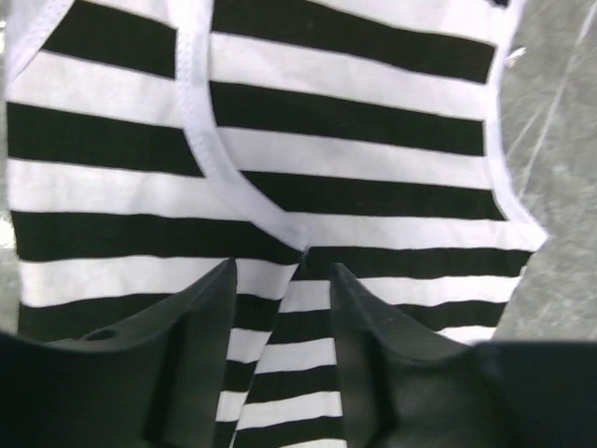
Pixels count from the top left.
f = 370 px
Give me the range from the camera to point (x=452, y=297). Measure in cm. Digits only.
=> 23.7
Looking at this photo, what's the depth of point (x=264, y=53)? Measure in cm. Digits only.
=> 16.1
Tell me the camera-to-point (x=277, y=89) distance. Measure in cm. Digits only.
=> 16.7
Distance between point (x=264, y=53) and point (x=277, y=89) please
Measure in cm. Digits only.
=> 1.6
